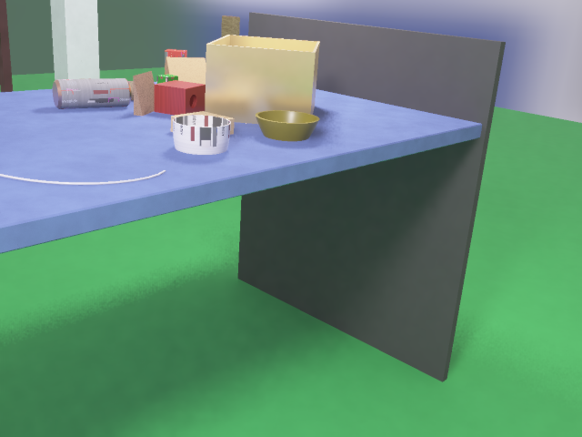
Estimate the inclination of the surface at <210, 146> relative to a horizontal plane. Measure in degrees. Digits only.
83
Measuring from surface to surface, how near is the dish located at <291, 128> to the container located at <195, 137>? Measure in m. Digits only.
0.080
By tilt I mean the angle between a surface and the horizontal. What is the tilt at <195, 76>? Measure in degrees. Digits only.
39
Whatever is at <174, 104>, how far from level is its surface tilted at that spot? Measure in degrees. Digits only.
90
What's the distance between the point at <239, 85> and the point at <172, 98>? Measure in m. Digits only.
0.134
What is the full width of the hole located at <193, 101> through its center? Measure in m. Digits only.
0.026
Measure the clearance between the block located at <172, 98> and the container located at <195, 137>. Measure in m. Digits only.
0.189
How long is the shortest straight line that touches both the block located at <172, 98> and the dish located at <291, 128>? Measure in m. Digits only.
0.160
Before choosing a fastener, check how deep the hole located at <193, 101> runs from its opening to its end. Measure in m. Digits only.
0.008
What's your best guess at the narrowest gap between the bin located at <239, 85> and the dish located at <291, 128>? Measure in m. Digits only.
0.024
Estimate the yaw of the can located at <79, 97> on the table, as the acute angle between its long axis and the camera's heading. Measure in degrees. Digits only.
57
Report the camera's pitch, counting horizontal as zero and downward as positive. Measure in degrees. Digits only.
20
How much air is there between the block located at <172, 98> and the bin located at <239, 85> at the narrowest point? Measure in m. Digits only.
0.015
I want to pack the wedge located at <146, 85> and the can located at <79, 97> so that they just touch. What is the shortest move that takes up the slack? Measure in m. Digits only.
0.030
